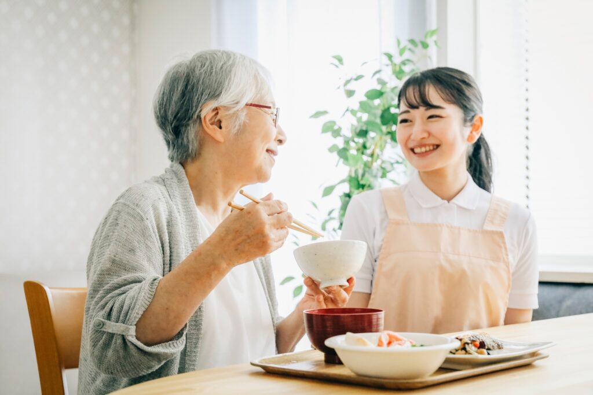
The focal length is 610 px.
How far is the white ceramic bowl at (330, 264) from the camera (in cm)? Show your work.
Opposite edges: (294, 258), (367, 247)
Physical span ≈ 14.6 cm
Span in the image = √((367 - 294)² + (258 - 247)²) = 74 px
Depth = focal length · physical span / span in the image = 610 · 14.6 / 74 = 120.4 cm
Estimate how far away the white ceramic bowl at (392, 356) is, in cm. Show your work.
Opposite edges: (325, 343), (459, 343)
Physical span ≈ 19.9 cm
Span in the image = 459 - 325 = 134 px
Depth = focal length · physical span / span in the image = 610 · 19.9 / 134 = 90.6 cm
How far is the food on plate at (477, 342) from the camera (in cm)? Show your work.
Opposite edges: (451, 352), (503, 346)
Physical span ≈ 9.8 cm
Span in the image = √((503 - 451)² + (352 - 346)²) = 52 px
Depth = focal length · physical span / span in the image = 610 · 9.8 / 52 = 115.0 cm
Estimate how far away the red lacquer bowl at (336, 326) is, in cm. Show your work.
Opposite edges: (305, 328), (383, 328)
Physical span ≈ 13.9 cm
Span in the image = 383 - 305 = 78 px
Depth = focal length · physical span / span in the image = 610 · 13.9 / 78 = 108.7 cm
